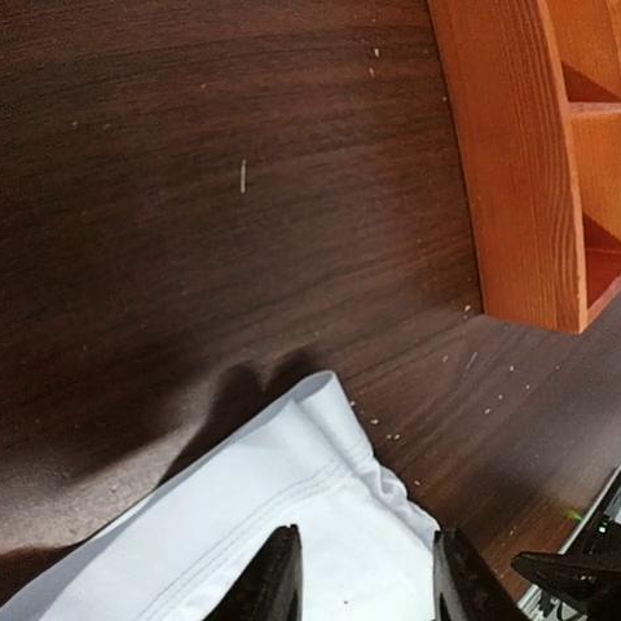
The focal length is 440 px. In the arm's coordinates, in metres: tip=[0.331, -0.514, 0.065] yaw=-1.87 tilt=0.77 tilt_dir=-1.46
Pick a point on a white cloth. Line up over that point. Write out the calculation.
White cloth: at (300, 466)
Spot straight below the gripper: (276, 478)
Gap right in the picture: about 0.009 m
Gap up in the picture: about 0.002 m
Picture right, in the arm's axes = (cos(yaw), sin(yaw)) = (cos(-1.87), sin(-1.87)) = (-0.295, -0.956)
Picture up, in the arm's axes = (-sin(yaw), cos(yaw)) = (0.956, -0.295)
Move = gap right * picture right + gap up * picture up = 0.009 * (-0.295, -0.956) + 0.002 * (0.956, -0.295) = (-0.001, -0.009) m
New position = tip + move = (0.331, -0.514) + (-0.001, -0.009) = (0.330, -0.523) m
Length of the move = sqrt((-0.001)^2 + (-0.009)^2) = 0.009 m
Lined up to begin with (within 0.02 m)? 0.009 < 0.02, so yes
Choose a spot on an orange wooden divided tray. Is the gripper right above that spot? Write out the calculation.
Orange wooden divided tray: at (563, 91)
Spot straight below the gripper: (276, 478)
Gap right in the picture: about 0.089 m
Gap up in the picture: about 0.127 m
Picture right, in the arm's axes = (cos(yaw), sin(yaw)) = (cos(-1.87), sin(-1.87)) = (-0.295, -0.956)
Picture up, in the arm's axes = (-sin(yaw), cos(yaw)) = (0.956, -0.295)
Move = gap right * picture right + gap up * picture up = 0.089 * (-0.295, -0.956) + 0.127 * (0.956, -0.295) = (0.095, -0.123) m
New position = tip + move = (0.331, -0.514) + (0.095, -0.123) = (0.426, -0.637) m
Length of the move = sqrt(0.095^2 + (-0.123)^2) = 0.155 m
Lined up (within 0.02 m)? 0.155 >= 0.02, so no
